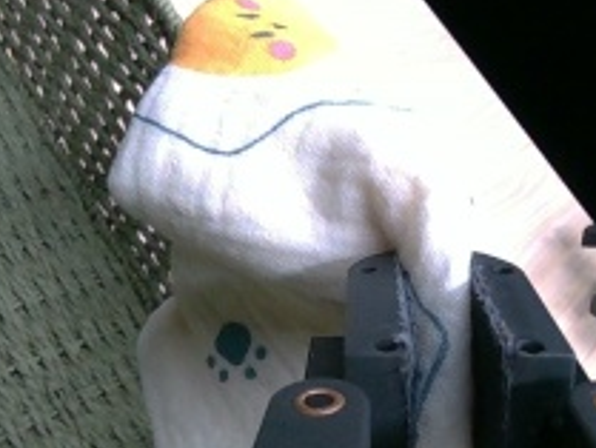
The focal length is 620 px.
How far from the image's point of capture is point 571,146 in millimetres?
1229

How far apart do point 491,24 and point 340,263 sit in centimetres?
131.4

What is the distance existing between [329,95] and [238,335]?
0.198ft

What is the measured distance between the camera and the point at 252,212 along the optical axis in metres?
0.115

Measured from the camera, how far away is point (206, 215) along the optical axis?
11.7cm

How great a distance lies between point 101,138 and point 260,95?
187mm

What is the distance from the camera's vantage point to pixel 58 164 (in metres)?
0.317

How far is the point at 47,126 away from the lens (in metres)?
0.324

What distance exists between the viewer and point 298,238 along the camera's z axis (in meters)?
0.114

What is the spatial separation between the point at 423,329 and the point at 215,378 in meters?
0.073

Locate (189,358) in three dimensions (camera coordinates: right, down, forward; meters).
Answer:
(-0.027, 0.034, 0.159)

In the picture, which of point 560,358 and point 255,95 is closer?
point 560,358

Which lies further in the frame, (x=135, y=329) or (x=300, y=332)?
(x=135, y=329)

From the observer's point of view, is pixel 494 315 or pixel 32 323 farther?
pixel 32 323

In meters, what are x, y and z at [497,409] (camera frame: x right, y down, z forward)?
(0.026, 0.024, 0.076)

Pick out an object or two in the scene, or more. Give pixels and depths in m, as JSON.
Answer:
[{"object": "cloth", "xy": [272, 181], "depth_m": 0.116}]

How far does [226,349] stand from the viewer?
5.89 inches

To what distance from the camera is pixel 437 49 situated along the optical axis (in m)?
0.659
